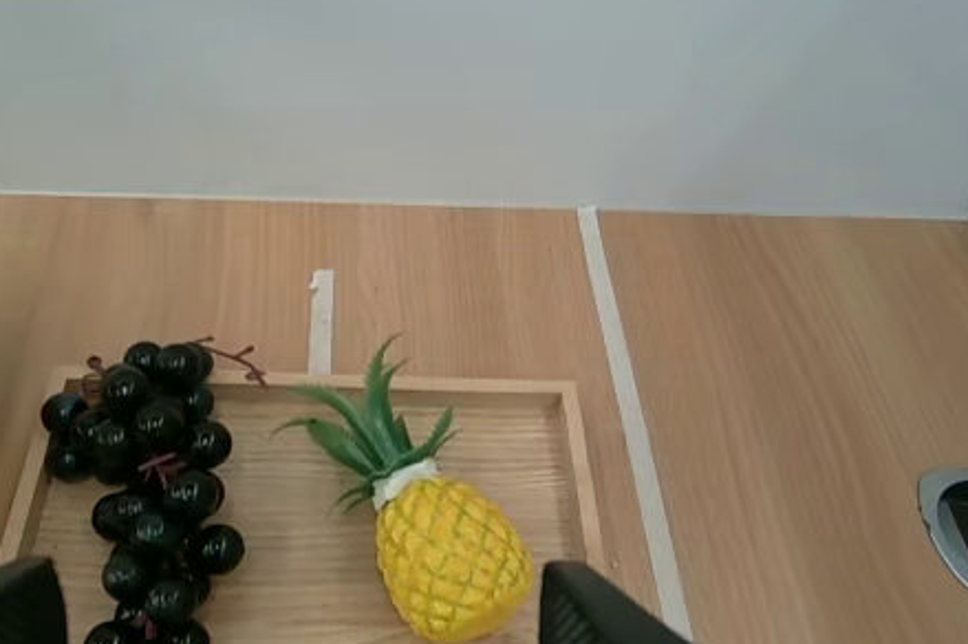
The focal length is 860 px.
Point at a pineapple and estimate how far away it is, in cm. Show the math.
Location: (453, 561)
Edges: (356, 407), (500, 626)
Size in pixels = sqrt((500 - 356)**2 + (626 - 407)**2) = 262 px
Real size ~ 10.9 cm
Distance from the camera = focal length * real size / size in pixels = 860 * 10.9 / 262 = 35.8 cm
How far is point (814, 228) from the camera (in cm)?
54.6
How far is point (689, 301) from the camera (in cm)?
50.2
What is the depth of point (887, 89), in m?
0.478
